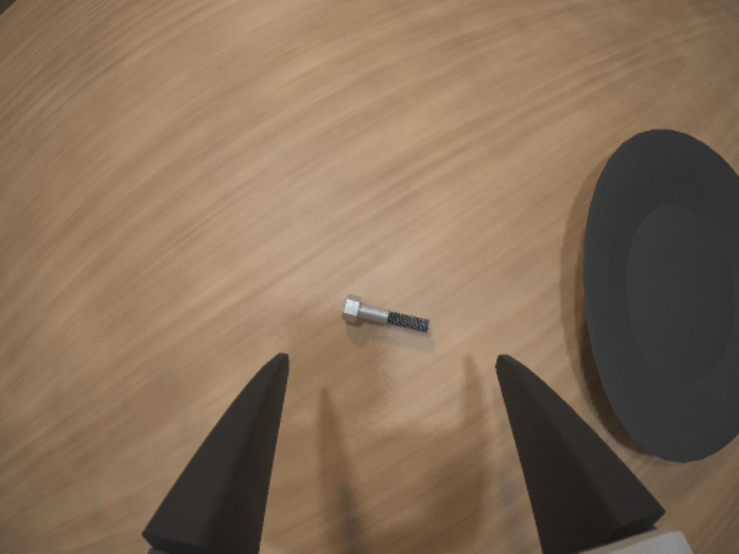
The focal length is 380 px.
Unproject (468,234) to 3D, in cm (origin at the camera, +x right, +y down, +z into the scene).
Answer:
(4.3, -1.9, 16.1)

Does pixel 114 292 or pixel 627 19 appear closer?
pixel 114 292

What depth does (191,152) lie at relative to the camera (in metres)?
0.17

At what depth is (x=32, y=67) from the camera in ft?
0.58

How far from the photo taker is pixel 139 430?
14.5cm

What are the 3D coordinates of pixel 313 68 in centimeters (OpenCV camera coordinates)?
(-2.9, -10.8, 17.3)

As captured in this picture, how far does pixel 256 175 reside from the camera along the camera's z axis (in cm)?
16.3

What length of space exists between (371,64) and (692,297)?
0.21 m

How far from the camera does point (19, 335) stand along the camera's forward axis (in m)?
0.15

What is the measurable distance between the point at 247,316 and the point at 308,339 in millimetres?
28

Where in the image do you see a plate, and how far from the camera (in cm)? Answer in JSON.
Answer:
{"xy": [666, 293], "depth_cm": 15.4}

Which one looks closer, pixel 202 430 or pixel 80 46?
pixel 202 430

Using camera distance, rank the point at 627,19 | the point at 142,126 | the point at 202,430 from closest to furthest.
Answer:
the point at 202,430 < the point at 142,126 < the point at 627,19

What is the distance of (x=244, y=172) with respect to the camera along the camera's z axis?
164 mm

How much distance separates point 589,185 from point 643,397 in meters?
0.11

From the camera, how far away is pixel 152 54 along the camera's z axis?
0.18 meters

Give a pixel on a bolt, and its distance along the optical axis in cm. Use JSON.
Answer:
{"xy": [381, 315], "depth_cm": 14.7}

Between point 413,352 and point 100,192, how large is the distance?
179 millimetres

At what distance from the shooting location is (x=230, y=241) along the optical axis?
0.16m
